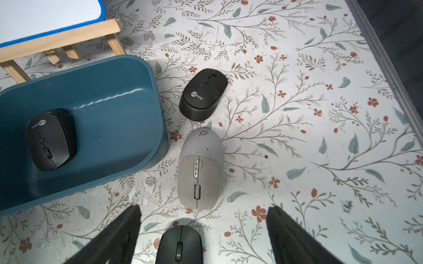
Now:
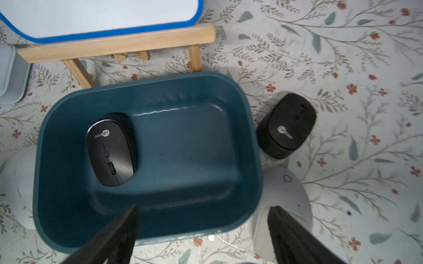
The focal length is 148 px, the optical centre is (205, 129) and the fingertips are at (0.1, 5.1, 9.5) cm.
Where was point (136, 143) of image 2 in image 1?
[75, 131]
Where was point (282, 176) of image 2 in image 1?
[199, 132]
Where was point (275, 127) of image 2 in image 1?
[189, 94]
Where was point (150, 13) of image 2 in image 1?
[64, 15]
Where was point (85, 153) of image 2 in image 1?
[26, 146]
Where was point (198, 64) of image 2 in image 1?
[119, 53]
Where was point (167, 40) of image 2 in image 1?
[81, 34]
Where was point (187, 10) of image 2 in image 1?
[93, 9]
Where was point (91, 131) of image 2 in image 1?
[29, 123]
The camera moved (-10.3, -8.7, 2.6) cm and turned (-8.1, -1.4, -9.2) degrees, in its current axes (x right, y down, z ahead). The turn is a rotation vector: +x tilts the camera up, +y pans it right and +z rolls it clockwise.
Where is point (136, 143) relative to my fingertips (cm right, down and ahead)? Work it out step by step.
In image 1: (75, 131)
Lens distortion: small
Corrected for the turn = (75, 131) rotated by (8.1, 1.4, 9.2) degrees = (82, 90)
Parallax in x = 82 - 136 = -54 px
Pixels from centre = 82 - 205 = -123 px
Depth = (focal length * move right - pixels from centre * move ahead) / parallax = (148 * (-10.3) - (-123) * 2.6) / (-54) = (-1524.4 - (-319.8)) / (-54) = -1204.6 / (-54) = 22.3 cm
Right of the camera ~ -10.4 cm
Down from the camera ~ 1.9 cm
Offset = (right, down, depth) - fingertips = (-10.4, 1.9, 22.3) - (0.1, 5.1, 9.5) = (-10.5, -3.2, 12.8) cm
Would closing now pinch that exact spot? no
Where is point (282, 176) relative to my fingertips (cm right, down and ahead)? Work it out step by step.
In image 1: (199, 132)
Lens distortion: small
Corrected for the turn = (199, 132) rotated by (8.1, 1.4, 9.2) degrees = (204, 110)
Parallax in x = 204 - 282 = -78 px
Pixels from centre = 204 - 205 = -1 px
Depth = (focal length * move right - pixels from centre * move ahead) / parallax = (148 * (-10.3) - (-1) * 2.6) / (-78) = (-1524.4 - (-2.6)) / (-78) = -1521.8 / (-78) = 19.5 cm
Right of the camera ~ 10.1 cm
Down from the camera ~ 5.7 cm
Offset = (right, down, depth) - fingertips = (10.1, 5.7, 19.5) - (0.1, 5.1, 9.5) = (10.0, 0.6, 10.0) cm
Would closing now pinch that exact spot? no
